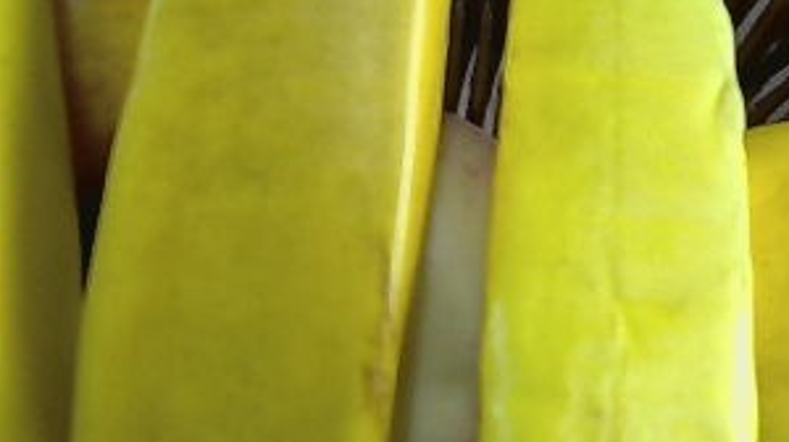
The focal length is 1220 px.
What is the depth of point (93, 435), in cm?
14.5
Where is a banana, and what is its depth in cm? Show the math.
Location: (280, 130)
Edges: (96, 247), (410, 283)
Size in pixels = sqrt((410 - 96)^2 + (283 - 247)^2) = 316 px
Physical size ≈ 3.8 cm
Depth = focal length * physical size / size in pixels = 1220 * 3.8 / 316 = 14.7 cm
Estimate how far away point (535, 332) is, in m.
0.142
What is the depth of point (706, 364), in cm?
14.0
